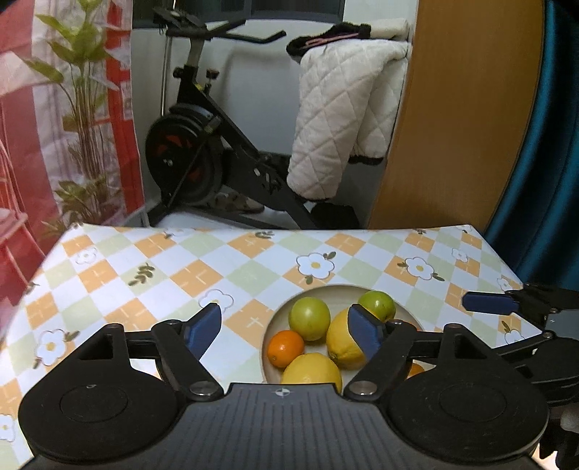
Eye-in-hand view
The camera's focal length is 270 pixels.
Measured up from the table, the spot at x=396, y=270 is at 0.0 cm.
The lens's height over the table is 27.0 cm.
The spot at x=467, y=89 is 31.5 cm above the table.
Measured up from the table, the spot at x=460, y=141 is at 19.0 cm.
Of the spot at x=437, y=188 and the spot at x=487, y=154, the spot at x=487, y=154 is higher.
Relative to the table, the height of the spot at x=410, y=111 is 21.8 cm.
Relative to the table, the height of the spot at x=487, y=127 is 24.7 cm.
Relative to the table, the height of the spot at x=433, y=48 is 38.0 cm.
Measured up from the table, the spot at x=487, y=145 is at 20.6 cm.
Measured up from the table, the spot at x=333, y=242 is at 0.0 cm.
